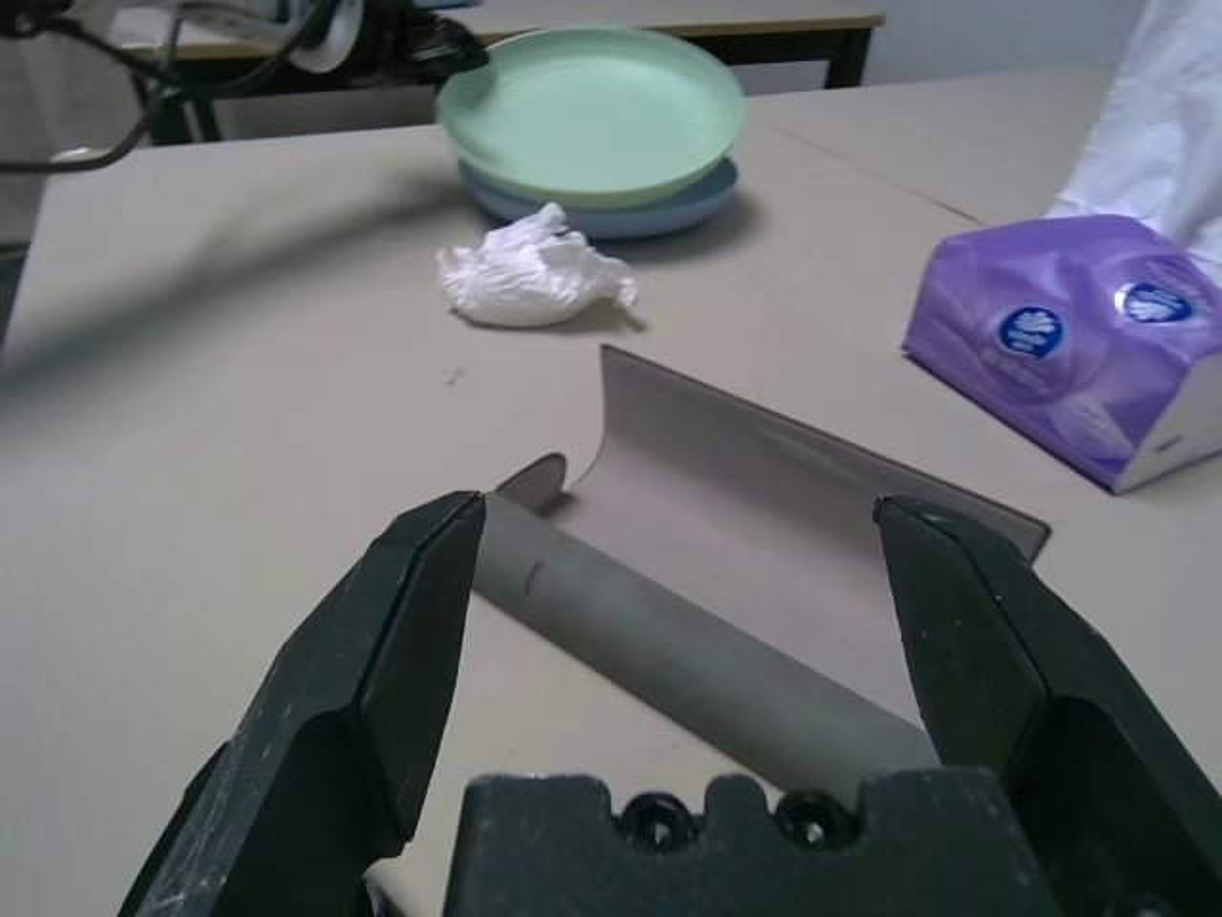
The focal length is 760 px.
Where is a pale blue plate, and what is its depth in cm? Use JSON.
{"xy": [659, 218], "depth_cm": 45.4}
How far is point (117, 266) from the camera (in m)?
0.410
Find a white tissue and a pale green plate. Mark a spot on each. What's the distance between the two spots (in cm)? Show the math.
White tissue: at (531, 276), depth: about 36.7 cm
Pale green plate: at (592, 115), depth: about 50.1 cm
Gap across the image: about 14.2 cm
Depth gap = 50.1 - 36.7 = 13.4 cm
Total distance = sqrt(gap across the image^2 + depth gap^2) = sqrt(14.2^2 + 13.4^2) = 19.5 cm
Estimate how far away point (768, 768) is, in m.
0.196
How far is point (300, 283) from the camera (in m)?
0.406
